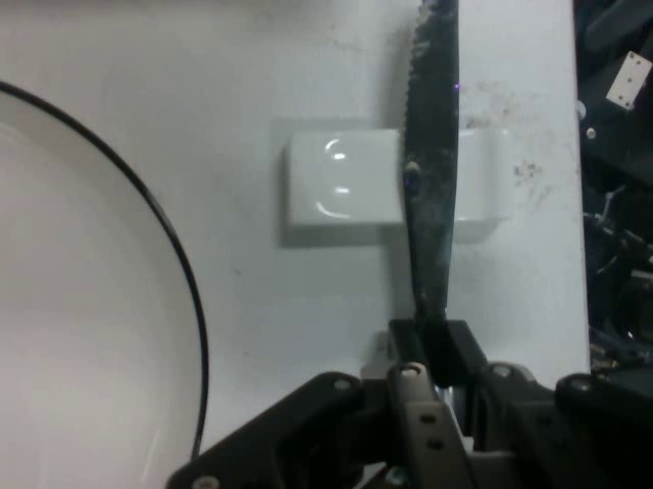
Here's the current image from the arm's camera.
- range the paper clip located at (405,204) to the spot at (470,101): Paper clip not visible.
- the spot at (638,286) camera depth: 550 mm.
- distance from the spot at (632,63) to the spot at (543,131): 304 mm.
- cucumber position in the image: Cucumber not visible.
- the serrated knife located at (432,173) observed depth: 185 mm.
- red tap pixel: Red tap not visible.
